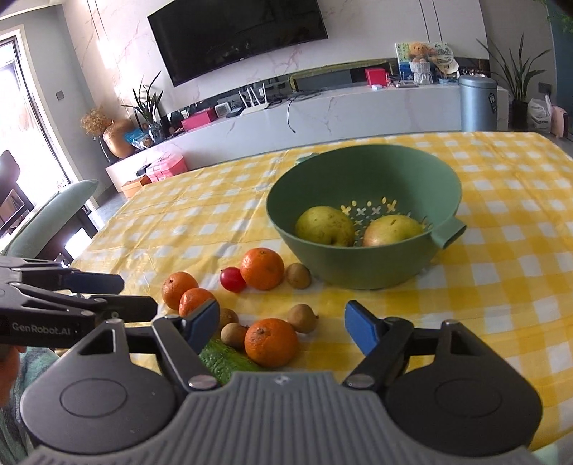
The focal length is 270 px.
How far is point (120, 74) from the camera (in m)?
1.752
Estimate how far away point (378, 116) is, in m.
1.495
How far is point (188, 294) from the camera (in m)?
0.260
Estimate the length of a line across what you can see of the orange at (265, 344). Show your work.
Actual size ≈ 4.5 cm
Opposite edges: (244, 349), (298, 337)
Apparent size = sqrt((298 - 244)^2 + (349 - 337)^2) = 55 px
